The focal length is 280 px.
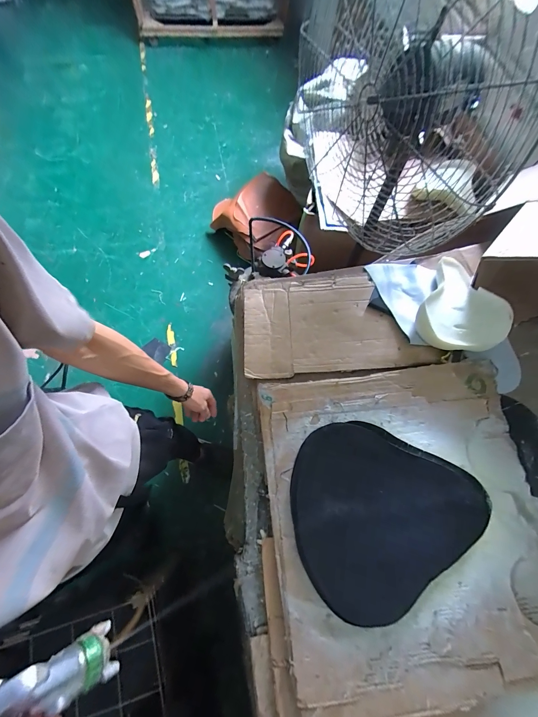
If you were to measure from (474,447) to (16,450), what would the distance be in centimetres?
77.2

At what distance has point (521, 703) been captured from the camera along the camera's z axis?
0.528 meters

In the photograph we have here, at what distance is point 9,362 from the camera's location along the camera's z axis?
23.0cm

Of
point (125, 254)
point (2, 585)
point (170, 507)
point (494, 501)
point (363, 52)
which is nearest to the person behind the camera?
point (2, 585)

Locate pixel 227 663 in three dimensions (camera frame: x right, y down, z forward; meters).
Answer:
(-0.146, 1.075, 0.999)

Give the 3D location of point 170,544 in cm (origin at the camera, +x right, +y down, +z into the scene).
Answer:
(-42.2, 80.1, 121.8)

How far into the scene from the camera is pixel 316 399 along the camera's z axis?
64.6cm

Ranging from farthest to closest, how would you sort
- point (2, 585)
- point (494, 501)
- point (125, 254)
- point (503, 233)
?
point (125, 254) > point (503, 233) > point (494, 501) > point (2, 585)

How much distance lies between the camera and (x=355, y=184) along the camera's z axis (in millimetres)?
824

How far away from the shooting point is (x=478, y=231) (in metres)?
0.787

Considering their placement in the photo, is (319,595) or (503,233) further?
(503,233)

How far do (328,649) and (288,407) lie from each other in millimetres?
431

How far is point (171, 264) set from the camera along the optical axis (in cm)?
170.2

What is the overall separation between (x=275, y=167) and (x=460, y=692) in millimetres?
2278

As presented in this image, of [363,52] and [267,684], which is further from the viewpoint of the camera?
[363,52]

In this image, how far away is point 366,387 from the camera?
0.650 meters

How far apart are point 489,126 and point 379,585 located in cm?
83.8

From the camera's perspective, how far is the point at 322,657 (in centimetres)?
50.0

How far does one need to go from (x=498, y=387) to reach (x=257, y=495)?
607 millimetres

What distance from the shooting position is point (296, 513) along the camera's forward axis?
0.576m

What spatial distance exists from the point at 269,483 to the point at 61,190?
7.943 feet

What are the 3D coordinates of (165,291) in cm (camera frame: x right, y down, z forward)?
(-59.5, -38.7, 163.4)

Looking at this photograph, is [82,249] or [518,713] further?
[82,249]
